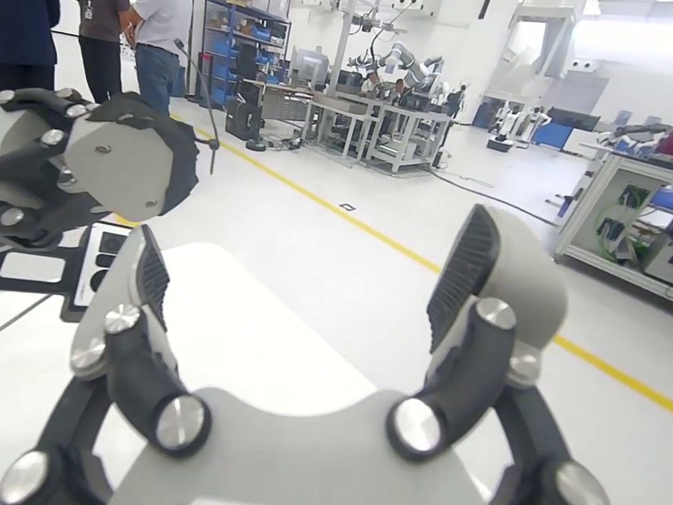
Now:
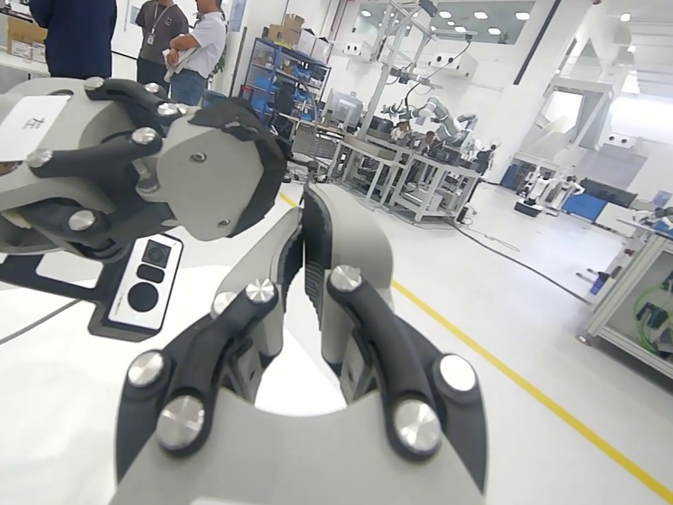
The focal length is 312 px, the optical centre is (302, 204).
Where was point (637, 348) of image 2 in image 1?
[598, 259]
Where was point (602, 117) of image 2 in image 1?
[565, 44]
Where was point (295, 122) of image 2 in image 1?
[261, 86]
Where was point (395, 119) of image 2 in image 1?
[363, 71]
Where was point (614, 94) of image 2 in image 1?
[576, 18]
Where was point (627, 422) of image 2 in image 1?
[590, 324]
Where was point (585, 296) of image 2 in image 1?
[554, 220]
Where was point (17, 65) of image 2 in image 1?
out of view
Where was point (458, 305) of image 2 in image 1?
[438, 245]
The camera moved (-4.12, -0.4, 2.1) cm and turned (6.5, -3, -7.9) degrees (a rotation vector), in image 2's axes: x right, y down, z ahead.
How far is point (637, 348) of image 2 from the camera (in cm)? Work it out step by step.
Match in image 1: (598, 259)
Lens distortion: small
With the camera's turn undone = (598, 259) rotated by (-6.5, 3, 7.9) degrees = (628, 346)
Shift in x = 628 - 637 = -9 px, too small to triangulate
Depth ≈ 214.2 cm
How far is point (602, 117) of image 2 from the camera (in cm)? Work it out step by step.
Match in image 1: (565, 44)
Lens distortion: small
With the camera's turn undone = (565, 44) rotated by (-6.5, 3, 7.9) degrees = (599, 118)
Shift in x = 599 - 602 = -3 px, too small to triangulate
Depth ≈ 568.9 cm
